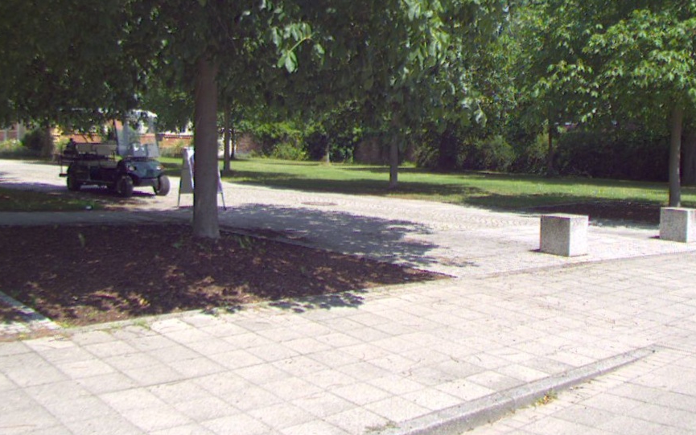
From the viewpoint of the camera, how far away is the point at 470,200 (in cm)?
1937

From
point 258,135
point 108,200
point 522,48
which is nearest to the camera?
point 108,200

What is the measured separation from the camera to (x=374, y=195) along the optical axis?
19208mm

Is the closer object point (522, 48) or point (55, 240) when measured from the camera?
point (55, 240)

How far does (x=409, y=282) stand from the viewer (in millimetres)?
7744

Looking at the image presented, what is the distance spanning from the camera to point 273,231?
11254 millimetres

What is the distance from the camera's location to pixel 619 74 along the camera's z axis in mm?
14914

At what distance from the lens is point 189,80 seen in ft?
26.7

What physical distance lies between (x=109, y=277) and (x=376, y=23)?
3285 mm

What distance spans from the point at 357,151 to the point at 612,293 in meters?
43.1

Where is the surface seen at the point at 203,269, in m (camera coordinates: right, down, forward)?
(-1.43, 0.49, 7.89)

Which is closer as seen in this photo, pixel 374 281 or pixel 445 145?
pixel 374 281

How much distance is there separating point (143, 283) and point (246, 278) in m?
0.96

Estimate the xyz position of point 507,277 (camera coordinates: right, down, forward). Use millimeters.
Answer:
(1656, 587, 8396)

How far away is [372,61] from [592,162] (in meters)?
30.8

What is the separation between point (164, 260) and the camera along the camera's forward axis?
814 cm

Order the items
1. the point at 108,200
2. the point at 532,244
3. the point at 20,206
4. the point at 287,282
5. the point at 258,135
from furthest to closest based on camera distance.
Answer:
the point at 258,135
the point at 108,200
the point at 20,206
the point at 532,244
the point at 287,282

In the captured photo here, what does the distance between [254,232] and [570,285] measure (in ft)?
15.5

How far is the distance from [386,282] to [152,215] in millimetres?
6135

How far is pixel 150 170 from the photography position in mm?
17529

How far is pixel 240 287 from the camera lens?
24.0ft

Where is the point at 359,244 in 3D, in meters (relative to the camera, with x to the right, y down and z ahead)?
(0.14, 0.33, 10.31)
